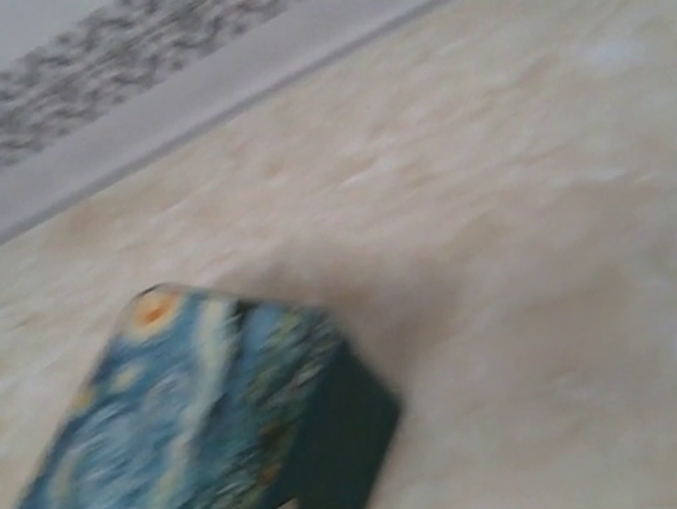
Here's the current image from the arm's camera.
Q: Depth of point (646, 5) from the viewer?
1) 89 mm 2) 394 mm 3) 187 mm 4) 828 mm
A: 2
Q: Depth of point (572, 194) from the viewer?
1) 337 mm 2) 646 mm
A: 1
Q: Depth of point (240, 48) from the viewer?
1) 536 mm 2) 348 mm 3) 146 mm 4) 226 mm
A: 1
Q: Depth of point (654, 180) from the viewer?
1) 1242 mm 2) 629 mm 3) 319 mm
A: 3
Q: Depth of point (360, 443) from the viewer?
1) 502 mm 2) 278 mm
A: 2
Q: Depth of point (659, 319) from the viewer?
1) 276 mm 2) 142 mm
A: 1
